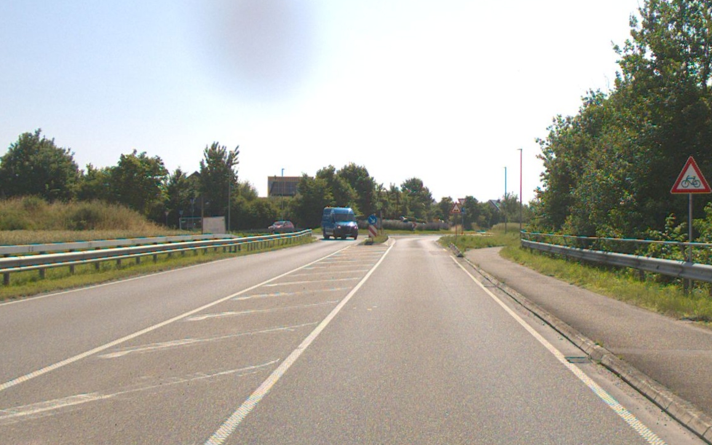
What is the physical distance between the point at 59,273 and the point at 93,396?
732 inches

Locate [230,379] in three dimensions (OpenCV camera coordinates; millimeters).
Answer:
(-1228, 1478, 9928)

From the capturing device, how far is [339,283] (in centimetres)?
2565

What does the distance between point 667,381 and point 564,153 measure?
130 ft

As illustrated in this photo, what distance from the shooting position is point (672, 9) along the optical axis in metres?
33.7

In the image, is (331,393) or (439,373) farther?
(439,373)

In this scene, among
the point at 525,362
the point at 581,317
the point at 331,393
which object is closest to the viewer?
the point at 331,393

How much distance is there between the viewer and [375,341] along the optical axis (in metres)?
13.2

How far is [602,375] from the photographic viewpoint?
10.2 metres

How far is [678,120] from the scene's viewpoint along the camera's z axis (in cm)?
2858

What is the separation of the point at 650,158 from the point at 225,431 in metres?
24.2

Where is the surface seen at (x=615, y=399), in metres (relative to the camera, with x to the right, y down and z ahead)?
(2.33, 1.52, 8.80)

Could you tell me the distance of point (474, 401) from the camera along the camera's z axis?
8796mm

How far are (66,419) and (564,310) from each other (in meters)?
10.9

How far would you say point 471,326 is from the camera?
15.3m

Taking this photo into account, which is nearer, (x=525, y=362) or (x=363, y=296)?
(x=525, y=362)

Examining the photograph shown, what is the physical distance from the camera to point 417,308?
1854 cm

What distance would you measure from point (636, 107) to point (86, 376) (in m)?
30.0

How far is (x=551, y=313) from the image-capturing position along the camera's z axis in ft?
54.0

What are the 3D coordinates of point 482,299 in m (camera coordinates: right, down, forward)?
(2.67, 1.54, 20.74)

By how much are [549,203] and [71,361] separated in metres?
38.2

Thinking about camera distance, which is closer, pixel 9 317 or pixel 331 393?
pixel 331 393

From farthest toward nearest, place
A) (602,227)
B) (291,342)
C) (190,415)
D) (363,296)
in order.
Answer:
(602,227) → (363,296) → (291,342) → (190,415)
